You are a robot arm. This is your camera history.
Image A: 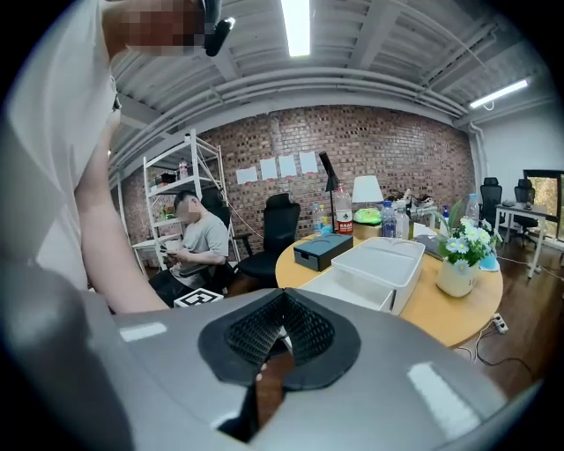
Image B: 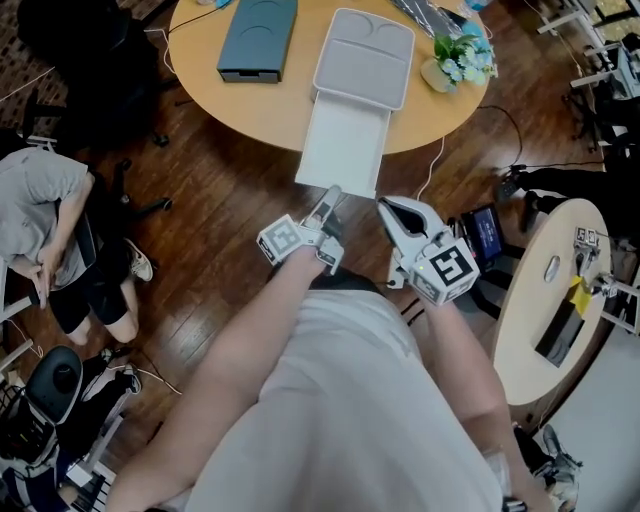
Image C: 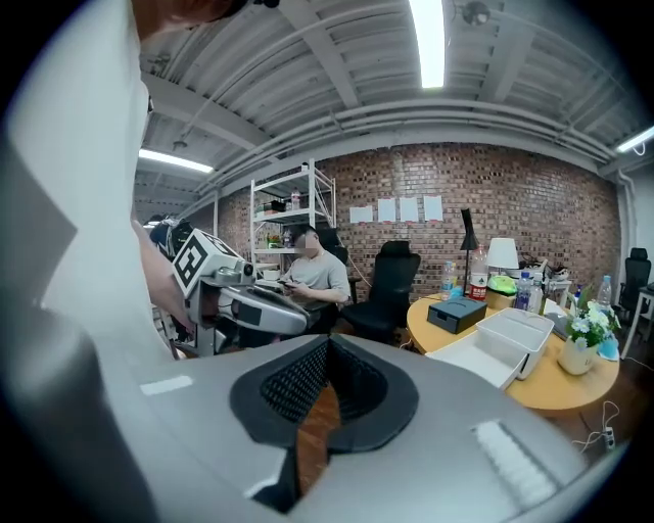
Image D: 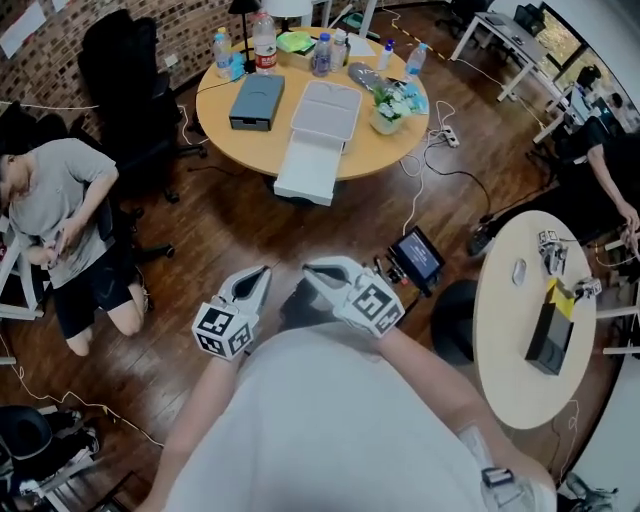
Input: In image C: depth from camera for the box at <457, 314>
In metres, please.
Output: 0.44 m.
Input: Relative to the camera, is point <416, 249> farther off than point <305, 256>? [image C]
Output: Yes.
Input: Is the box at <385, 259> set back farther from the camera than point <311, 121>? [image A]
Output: No.
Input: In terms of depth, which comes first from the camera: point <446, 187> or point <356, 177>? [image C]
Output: Point <446, 187>.
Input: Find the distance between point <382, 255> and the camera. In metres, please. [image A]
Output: 0.32 m.
